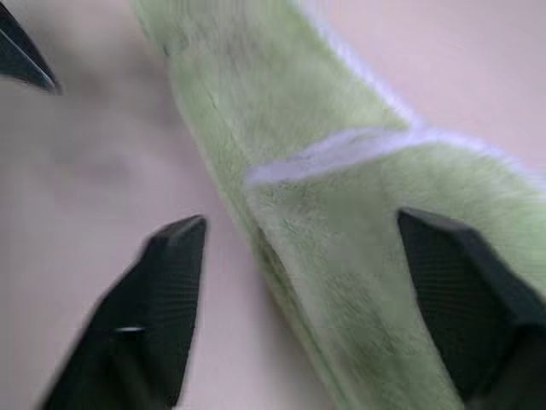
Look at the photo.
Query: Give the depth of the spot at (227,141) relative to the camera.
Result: About 18.5 cm from the camera.
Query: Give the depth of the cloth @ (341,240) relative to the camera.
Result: About 14.1 cm from the camera.
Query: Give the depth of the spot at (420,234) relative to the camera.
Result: About 8.9 cm from the camera.
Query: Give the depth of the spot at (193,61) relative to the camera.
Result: About 21.2 cm from the camera.
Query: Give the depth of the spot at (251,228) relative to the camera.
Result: About 15.8 cm from the camera.
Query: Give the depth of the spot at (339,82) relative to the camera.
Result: About 20.9 cm from the camera.
